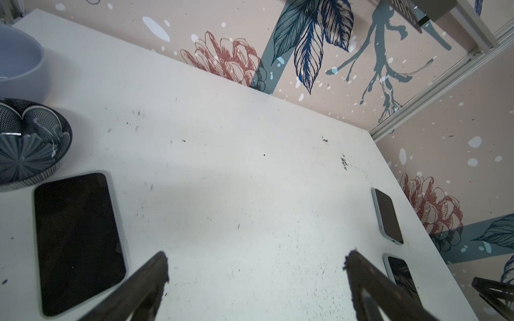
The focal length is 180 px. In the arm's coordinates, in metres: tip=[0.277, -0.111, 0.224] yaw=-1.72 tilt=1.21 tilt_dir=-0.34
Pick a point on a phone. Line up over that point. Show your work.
Phone: at (81, 259)
Going straight down, the gripper lands at: (183, 297)
Offset right in the picture ≈ -0.123 m
Offset up in the picture ≈ 0.030 m
Picture right, in the arm's axes = (cos(yaw), sin(yaw)) = (cos(-1.72), sin(-1.72)) = (-0.149, -0.989)
Picture up, in the arm's axes = (-sin(yaw), cos(yaw)) = (0.989, -0.149)
Move = offset right × picture right + offset up × picture up = -0.123 × (-0.149, -0.989) + 0.030 × (0.989, -0.149) = (0.048, 0.117) m
New position = tip + move = (0.277, -0.111) + (0.048, 0.117) = (0.325, 0.006) m
Distance to move = √(0.048² + 0.117²) = 0.126 m
Already lined up (within 0.02 m)? 0.126 ≥ 0.02, so no
